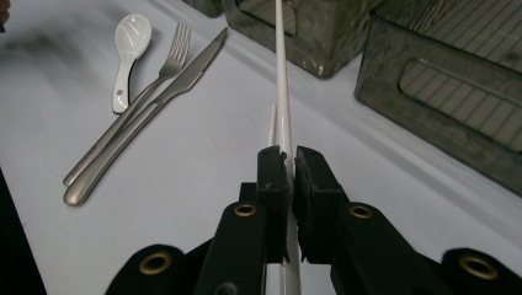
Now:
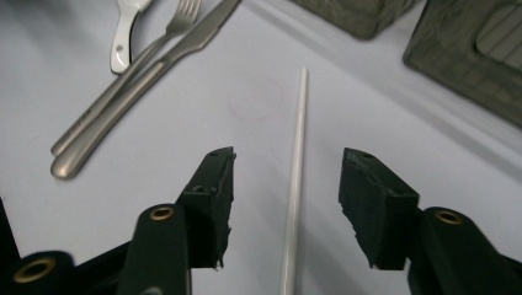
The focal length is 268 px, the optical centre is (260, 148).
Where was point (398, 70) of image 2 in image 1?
[350, 104]
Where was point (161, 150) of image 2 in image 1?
[156, 179]
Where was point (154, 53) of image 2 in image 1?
[149, 95]
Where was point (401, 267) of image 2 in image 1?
[329, 261]
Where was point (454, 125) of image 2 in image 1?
[394, 150]
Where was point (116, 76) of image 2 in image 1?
[117, 116]
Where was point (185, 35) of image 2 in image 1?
[175, 78]
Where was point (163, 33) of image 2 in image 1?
[156, 77]
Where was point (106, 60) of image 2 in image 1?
[109, 102]
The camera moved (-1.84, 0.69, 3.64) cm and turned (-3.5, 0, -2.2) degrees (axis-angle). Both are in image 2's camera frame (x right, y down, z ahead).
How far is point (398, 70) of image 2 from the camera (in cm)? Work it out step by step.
Same point in image 1: (350, 104)
Lens distortion: small
With the camera's turn undone = (350, 104) rotated by (3.5, 0, 2.2) degrees = (353, 91)
Disparity in x = 353 - 398 = -45 px
Pixels from centre = 353 - 260 = 93 px
Depth = (focal length · move right - pixels from centre · move ahead) / disparity = (268 · (-1.84) - 93 · 3.64) / (-45) = (-493.12 - 338.52) / (-45) = -831.64 / (-45) = 18.5 cm
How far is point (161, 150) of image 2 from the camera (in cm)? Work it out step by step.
Same point in image 1: (156, 179)
Lens distortion: small
With the camera's turn undone = (156, 179) rotated by (3.5, 0, 2.2) degrees = (156, 159)
Disparity in y = 159 - 150 = 9 px, too small to triangulate
Depth by eye ≈ 17.6 cm
